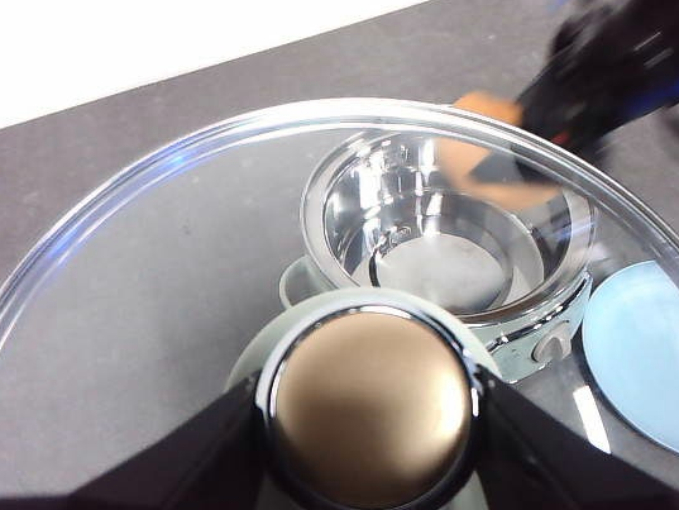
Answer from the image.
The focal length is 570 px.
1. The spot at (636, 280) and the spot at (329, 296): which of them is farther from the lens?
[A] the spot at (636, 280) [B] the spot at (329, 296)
[A] the spot at (636, 280)
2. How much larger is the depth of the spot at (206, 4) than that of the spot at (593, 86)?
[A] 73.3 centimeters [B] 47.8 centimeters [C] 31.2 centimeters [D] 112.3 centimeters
[B] 47.8 centimeters
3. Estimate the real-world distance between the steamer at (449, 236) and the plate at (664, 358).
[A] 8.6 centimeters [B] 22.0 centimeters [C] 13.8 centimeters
[B] 22.0 centimeters
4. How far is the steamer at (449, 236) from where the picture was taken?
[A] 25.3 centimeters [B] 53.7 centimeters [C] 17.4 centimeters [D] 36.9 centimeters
[B] 53.7 centimeters
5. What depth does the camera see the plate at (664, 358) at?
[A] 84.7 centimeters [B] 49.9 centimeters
[B] 49.9 centimeters
